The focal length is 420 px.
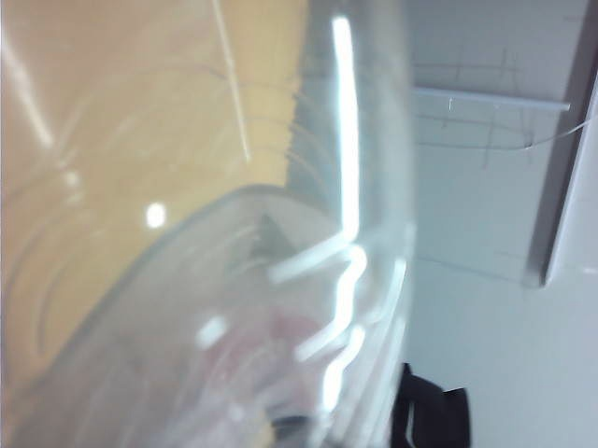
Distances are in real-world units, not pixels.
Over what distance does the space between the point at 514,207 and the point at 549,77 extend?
43.6 centimetres

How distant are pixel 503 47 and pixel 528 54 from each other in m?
0.08

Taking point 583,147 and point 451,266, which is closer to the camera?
point 583,147

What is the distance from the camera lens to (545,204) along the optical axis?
1453 mm

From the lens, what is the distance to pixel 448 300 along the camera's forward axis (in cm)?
159.9

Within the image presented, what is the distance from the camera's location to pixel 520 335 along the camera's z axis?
1.55m

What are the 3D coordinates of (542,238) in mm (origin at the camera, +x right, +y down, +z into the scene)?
(820, 55, 1472)

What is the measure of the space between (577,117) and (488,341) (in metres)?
0.83

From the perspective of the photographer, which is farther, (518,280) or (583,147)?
(518,280)

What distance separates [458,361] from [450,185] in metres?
0.67

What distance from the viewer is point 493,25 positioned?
4.635ft

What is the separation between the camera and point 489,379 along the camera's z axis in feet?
5.27

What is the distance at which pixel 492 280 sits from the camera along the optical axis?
154.4 centimetres

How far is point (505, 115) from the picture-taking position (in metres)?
1.45

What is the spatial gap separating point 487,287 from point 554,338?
0.28 meters

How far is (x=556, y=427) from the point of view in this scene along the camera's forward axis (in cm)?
156.2

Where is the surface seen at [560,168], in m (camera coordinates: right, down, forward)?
(0.851, -0.181, 1.421)

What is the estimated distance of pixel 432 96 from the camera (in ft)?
4.92

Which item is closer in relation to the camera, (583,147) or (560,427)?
(583,147)

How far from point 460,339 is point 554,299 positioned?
13.96 inches

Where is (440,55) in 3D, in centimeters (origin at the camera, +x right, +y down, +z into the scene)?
(47.0, -57.8, 147.4)
